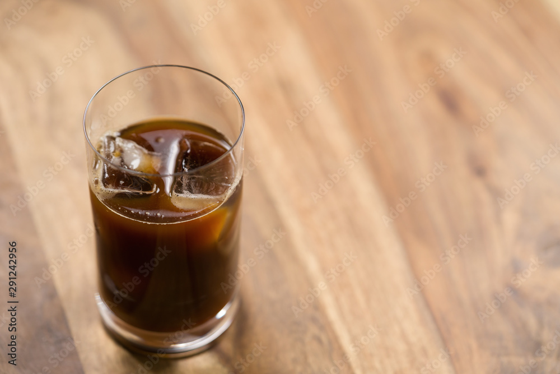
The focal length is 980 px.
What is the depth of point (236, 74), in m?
0.576
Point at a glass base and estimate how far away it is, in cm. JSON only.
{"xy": [169, 340], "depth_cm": 47.0}
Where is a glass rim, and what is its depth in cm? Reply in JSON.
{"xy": [178, 172], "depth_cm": 41.2}
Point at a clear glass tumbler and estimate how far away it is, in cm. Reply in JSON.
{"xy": [166, 206], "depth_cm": 41.9}
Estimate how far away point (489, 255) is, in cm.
51.0
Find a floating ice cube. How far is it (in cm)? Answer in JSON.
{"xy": [126, 161], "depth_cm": 43.4}
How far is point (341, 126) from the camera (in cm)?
55.5
